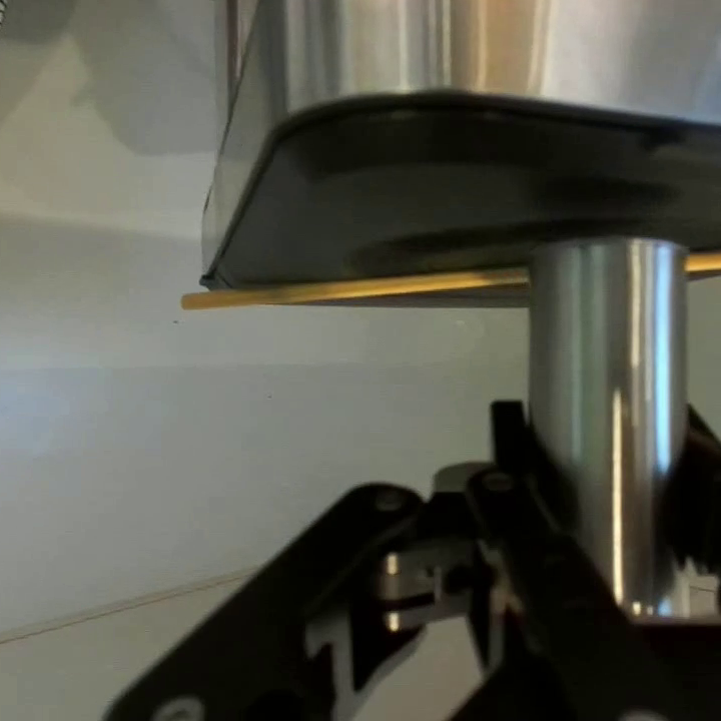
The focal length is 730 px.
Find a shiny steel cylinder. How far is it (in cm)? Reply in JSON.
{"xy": [607, 283], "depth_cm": 14.5}
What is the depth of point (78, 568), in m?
0.460
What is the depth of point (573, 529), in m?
0.139
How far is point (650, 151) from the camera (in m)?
0.123
